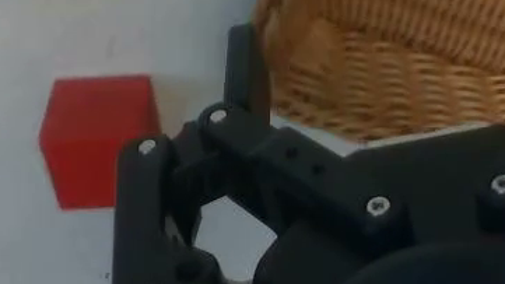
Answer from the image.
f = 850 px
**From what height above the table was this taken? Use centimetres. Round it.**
36 cm

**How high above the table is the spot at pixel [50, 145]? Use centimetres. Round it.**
5 cm

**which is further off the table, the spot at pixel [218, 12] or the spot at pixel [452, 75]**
the spot at pixel [452, 75]

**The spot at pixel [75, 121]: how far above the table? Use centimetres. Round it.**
4 cm

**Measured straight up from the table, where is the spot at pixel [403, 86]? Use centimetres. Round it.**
3 cm

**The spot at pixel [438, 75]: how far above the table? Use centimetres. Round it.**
2 cm

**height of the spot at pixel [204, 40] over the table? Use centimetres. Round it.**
0 cm

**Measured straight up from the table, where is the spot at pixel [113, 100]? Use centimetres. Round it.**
2 cm

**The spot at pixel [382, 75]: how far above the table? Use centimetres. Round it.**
3 cm

